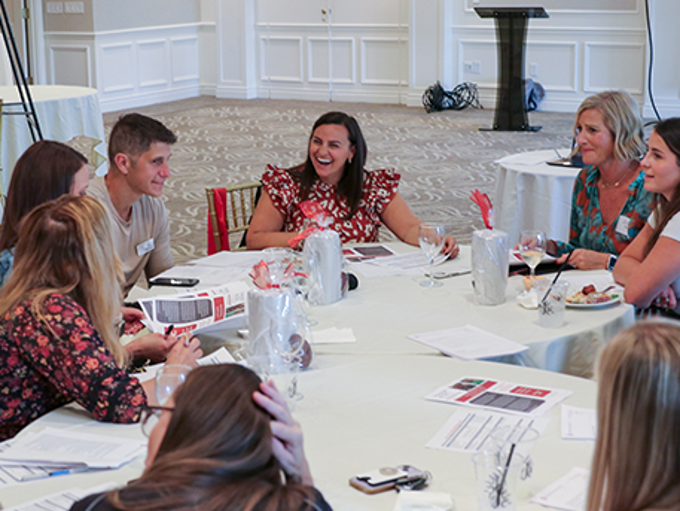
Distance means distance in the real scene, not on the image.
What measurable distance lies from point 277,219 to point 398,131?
7.02 m

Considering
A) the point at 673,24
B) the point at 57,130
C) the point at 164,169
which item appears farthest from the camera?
the point at 673,24

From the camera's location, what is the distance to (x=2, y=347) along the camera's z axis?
6.59ft

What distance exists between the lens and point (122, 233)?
358 centimetres

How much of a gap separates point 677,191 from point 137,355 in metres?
1.93

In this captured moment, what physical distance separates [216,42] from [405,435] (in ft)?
41.4

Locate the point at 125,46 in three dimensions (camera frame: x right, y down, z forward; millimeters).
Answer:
(-2901, -2821, 12751)

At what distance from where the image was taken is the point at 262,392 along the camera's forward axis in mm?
1228

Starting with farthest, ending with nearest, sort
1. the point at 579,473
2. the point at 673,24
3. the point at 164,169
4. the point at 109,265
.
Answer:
the point at 673,24, the point at 164,169, the point at 109,265, the point at 579,473

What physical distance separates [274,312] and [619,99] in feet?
7.33

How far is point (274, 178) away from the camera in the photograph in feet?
12.7

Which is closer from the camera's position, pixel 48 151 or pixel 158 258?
pixel 48 151

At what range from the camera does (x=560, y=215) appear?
5.15 m

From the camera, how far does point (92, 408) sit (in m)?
2.02

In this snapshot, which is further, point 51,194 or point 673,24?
point 673,24

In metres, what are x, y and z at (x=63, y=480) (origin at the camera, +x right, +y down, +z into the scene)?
(-0.53, 0.43, 1.79)

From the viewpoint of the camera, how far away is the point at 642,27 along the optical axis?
11.0m

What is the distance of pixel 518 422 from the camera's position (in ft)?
6.61

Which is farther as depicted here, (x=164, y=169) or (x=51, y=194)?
(x=164, y=169)

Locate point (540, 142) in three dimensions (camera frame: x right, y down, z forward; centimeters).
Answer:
(208, -117, 972)

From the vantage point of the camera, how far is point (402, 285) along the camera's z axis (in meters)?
3.13

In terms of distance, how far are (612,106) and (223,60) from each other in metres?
10.7

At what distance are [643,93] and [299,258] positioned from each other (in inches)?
351
